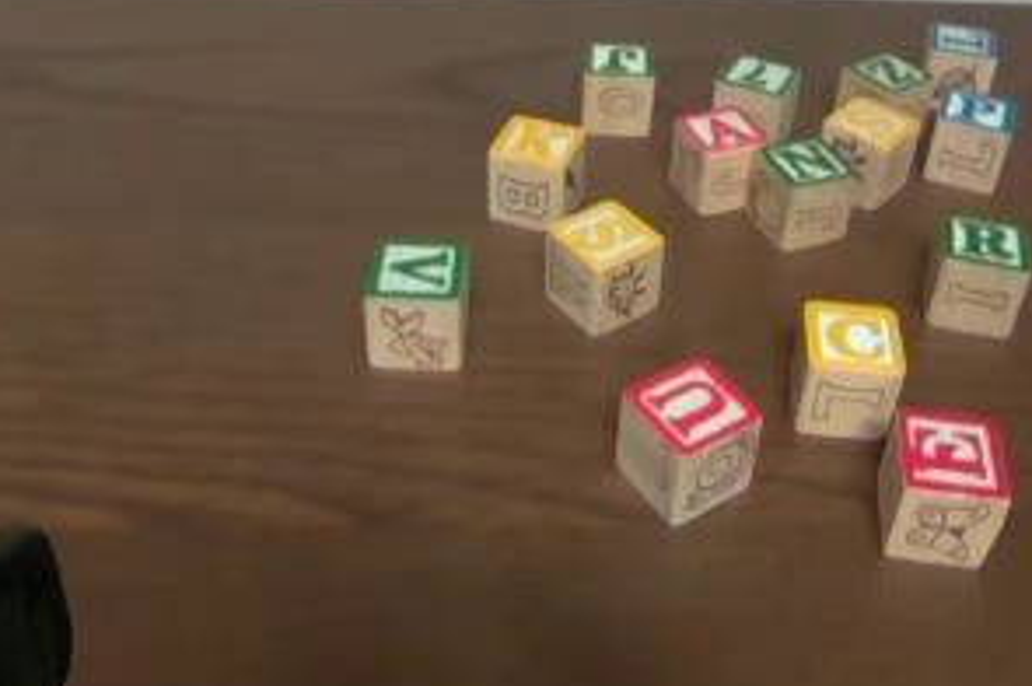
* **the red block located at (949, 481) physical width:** 0.03 meters
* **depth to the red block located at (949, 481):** 0.31 meters
